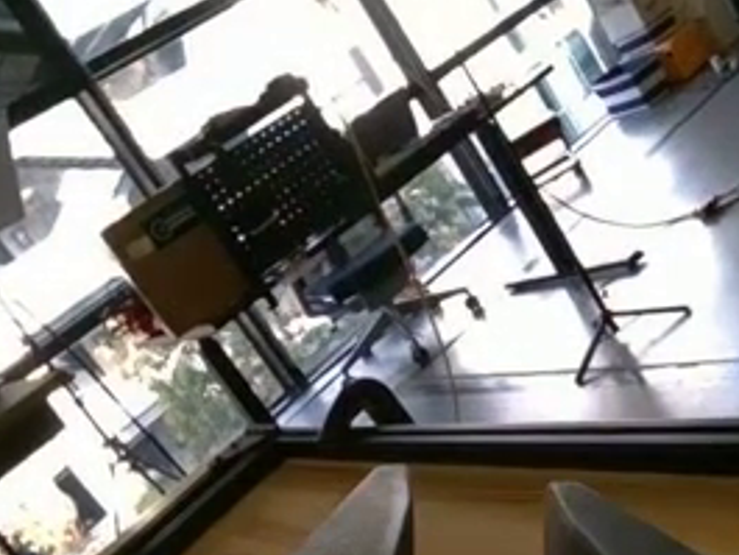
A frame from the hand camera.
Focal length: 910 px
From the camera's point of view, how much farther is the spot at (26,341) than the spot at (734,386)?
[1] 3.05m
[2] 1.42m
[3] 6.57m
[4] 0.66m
[2]
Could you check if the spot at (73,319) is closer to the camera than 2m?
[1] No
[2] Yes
[1]
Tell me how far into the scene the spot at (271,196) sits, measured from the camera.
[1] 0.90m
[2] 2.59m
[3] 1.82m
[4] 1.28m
[2]
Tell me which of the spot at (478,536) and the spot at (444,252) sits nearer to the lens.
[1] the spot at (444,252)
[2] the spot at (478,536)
[2]
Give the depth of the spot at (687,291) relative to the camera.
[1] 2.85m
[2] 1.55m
[1]
